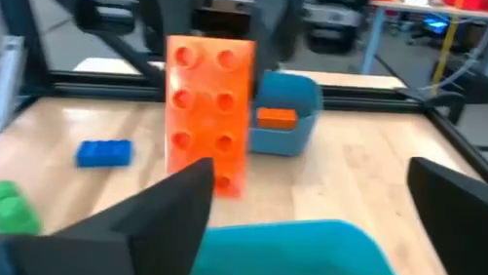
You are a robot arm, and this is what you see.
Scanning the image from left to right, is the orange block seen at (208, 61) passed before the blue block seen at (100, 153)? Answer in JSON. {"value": "no"}
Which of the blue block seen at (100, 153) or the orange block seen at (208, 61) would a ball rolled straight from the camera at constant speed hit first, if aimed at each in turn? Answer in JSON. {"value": "the orange block"}
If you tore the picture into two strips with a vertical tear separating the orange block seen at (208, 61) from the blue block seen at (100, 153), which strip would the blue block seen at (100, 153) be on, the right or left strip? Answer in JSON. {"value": "left"}
